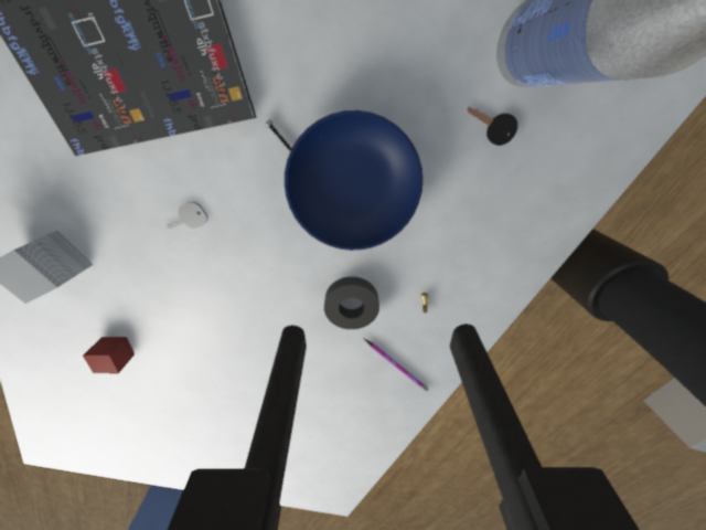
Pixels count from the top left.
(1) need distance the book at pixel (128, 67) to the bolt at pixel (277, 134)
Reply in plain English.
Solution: ~12.6 cm
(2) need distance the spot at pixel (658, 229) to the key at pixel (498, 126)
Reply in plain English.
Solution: ~118.2 cm
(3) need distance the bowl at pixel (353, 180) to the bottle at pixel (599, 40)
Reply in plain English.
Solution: ~19.6 cm
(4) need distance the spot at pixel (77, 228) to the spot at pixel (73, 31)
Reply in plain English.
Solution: ~19.1 cm
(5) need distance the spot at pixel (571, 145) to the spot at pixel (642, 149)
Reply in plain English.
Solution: ~7.2 cm
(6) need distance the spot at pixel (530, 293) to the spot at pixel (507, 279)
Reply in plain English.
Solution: ~3.9 cm
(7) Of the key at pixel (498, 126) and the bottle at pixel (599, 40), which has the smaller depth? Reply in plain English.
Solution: The bottle is closer to the camera.
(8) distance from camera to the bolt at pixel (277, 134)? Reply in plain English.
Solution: It's roughly 27.3 cm from the lens.
